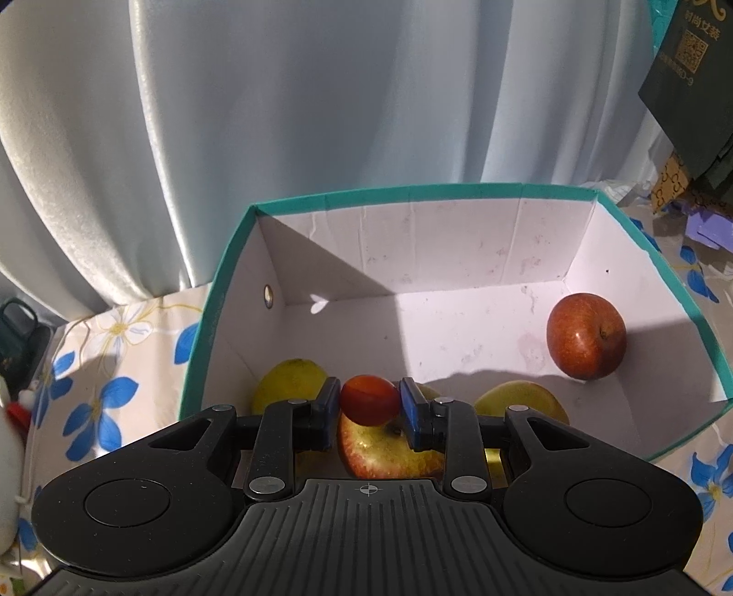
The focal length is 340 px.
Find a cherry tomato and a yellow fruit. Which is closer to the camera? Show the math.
Cherry tomato: pixel (370, 400), depth ≈ 13.3 cm
Yellow fruit: pixel (293, 379), depth ≈ 19.4 cm
Depths: 13.3 < 19.4
Closer to the camera: cherry tomato
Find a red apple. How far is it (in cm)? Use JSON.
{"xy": [586, 332], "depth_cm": 20.6}
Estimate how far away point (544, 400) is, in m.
0.172
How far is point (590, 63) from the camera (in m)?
0.257
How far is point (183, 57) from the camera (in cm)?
17.3
